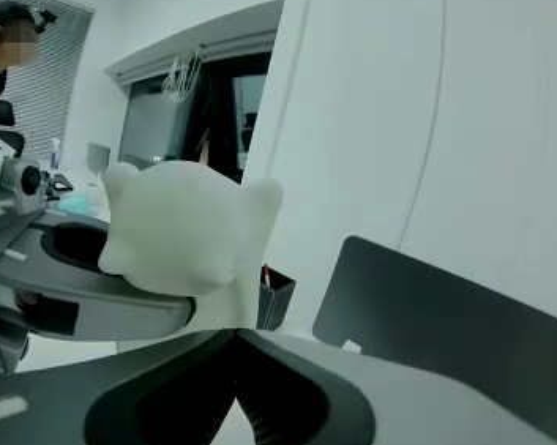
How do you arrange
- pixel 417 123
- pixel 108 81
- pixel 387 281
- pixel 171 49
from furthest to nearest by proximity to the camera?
1. pixel 108 81
2. pixel 171 49
3. pixel 417 123
4. pixel 387 281

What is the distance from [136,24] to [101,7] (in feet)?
1.971

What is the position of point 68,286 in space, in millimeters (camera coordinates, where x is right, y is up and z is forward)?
(-89, -30, 78)

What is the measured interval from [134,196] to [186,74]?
153.4 centimetres

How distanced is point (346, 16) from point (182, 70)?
1074 mm

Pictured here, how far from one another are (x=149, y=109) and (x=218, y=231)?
2.148 m

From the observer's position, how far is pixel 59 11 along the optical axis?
3.300 feet

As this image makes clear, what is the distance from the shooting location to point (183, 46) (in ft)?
3.644

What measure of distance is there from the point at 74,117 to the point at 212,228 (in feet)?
8.154

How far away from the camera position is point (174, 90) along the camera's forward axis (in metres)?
1.298

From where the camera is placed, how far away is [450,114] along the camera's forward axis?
0.515 meters

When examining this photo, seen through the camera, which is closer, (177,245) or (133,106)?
(177,245)

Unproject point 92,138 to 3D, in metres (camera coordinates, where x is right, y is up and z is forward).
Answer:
(-1.754, 0.795, 1.760)

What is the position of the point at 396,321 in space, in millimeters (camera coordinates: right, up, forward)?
(207, -170, 392)

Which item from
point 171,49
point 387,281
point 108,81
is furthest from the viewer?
point 108,81

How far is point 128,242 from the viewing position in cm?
8.5

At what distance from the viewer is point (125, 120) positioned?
192.7 centimetres

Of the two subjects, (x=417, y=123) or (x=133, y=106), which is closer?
(x=417, y=123)

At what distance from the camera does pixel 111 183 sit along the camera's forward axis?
0.290ft

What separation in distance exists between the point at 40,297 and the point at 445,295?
46.6cm

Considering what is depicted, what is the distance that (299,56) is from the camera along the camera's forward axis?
2.282 ft

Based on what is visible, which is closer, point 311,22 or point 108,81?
point 311,22

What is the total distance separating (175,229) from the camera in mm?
87
